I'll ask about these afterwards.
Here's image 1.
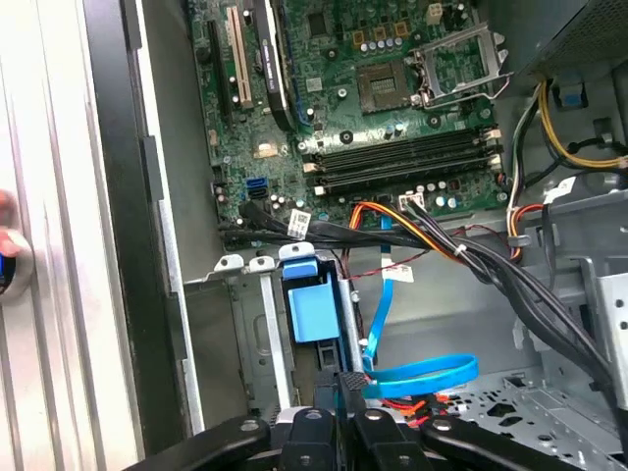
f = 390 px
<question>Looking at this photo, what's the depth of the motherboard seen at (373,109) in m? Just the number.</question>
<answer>0.331</answer>
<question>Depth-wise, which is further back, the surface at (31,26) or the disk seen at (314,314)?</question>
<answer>surface at (31,26)</answer>
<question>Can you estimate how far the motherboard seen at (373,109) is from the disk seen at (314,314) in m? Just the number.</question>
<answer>0.211</answer>
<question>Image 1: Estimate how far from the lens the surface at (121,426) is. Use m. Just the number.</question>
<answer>0.356</answer>
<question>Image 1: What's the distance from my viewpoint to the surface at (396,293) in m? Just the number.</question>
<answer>0.343</answer>
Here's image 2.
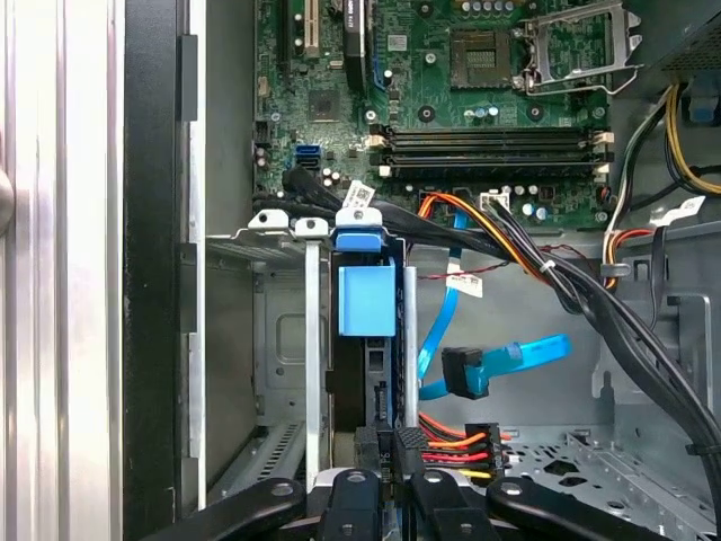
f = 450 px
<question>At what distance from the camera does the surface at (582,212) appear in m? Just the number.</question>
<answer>0.304</answer>
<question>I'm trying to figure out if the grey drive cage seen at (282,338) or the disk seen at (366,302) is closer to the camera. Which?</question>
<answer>disk</answer>
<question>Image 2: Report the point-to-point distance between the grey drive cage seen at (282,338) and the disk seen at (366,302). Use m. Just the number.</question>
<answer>0.170</answer>
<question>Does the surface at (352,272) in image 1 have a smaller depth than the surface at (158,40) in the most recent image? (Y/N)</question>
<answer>N.</answer>
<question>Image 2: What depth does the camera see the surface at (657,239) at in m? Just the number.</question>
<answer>0.240</answer>
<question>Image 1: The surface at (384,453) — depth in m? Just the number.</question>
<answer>0.089</answer>
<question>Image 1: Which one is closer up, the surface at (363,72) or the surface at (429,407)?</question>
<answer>surface at (429,407)</answer>
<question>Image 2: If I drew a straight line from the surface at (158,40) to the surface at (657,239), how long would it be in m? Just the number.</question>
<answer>0.256</answer>
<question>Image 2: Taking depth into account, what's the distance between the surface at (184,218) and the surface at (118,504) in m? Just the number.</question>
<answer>0.283</answer>
